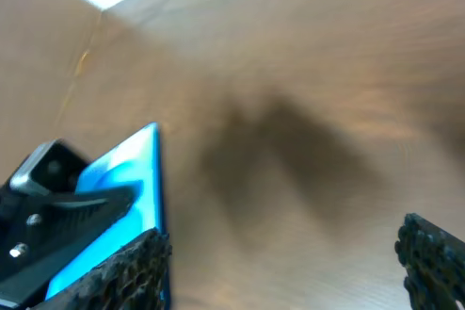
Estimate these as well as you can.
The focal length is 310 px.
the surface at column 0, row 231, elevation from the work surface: 7in
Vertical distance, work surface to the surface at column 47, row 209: 7in
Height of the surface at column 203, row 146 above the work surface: 0in
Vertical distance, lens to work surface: 9in
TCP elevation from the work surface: 6in
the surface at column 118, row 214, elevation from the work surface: 6in
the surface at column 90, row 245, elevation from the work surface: 6in
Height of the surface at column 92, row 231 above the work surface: 6in
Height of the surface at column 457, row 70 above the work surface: 0in
